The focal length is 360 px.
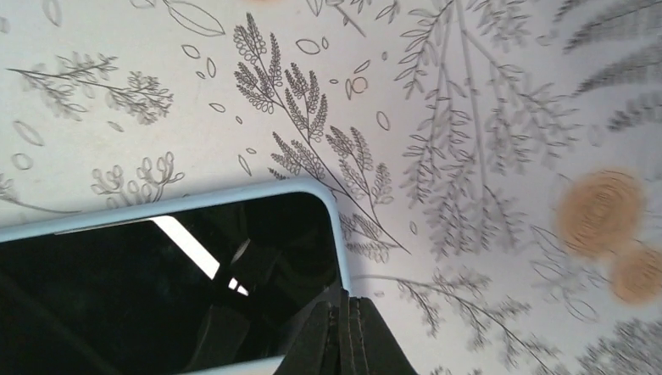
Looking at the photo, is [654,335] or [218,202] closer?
[218,202]

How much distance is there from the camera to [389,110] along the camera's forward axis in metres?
0.141

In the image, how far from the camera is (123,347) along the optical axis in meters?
0.150

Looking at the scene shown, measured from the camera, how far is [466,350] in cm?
17.1

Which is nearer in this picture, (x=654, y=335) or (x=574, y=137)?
(x=574, y=137)

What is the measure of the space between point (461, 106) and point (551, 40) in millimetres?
42

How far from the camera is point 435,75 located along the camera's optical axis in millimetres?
139

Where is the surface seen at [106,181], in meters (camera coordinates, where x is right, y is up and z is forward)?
(-0.087, 0.002, 0.143)

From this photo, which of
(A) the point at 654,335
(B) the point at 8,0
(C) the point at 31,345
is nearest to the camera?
(B) the point at 8,0

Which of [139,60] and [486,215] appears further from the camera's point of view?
[486,215]

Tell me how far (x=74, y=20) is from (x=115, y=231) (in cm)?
7.6

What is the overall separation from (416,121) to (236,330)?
11.4cm

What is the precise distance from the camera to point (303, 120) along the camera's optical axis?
0.140 meters

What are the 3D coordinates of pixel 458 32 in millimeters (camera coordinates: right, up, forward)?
(48, 58, 135)

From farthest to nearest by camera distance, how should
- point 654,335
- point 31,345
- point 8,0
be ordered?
point 654,335
point 31,345
point 8,0

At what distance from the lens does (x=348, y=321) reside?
79mm

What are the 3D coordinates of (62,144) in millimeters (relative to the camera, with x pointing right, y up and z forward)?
(-101, 16, 138)

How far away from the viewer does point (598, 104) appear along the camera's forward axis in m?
0.144

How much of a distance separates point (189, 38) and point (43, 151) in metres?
0.071

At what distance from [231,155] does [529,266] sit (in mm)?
139

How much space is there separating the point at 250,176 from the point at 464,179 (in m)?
0.088

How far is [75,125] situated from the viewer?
137 mm

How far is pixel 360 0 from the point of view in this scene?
131mm
